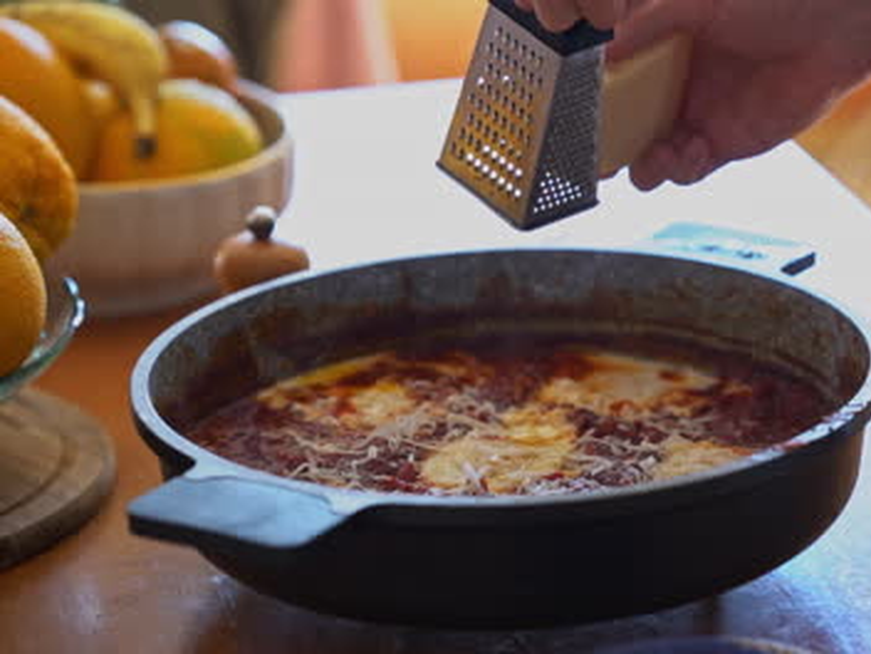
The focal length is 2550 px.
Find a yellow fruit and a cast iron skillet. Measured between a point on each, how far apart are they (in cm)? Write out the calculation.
Yellow fruit: pixel (181, 135), depth: about 124.1 cm
Cast iron skillet: pixel (508, 531), depth: about 88.1 cm
Offset in the image plane: about 23.5 cm
Depth offset = 124.1 - 88.1 = 36.0 cm
Distance = sqrt(offset in the image plane^2 + depth offset^2) = sqrt(23.5^2 + 36.0^2) = 43.0 cm
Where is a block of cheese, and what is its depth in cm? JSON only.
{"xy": [639, 102], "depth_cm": 113.2}
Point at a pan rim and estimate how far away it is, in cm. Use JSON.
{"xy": [382, 499], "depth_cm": 87.3}
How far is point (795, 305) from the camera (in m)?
1.063
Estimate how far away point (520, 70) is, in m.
1.060
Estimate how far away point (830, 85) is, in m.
1.206
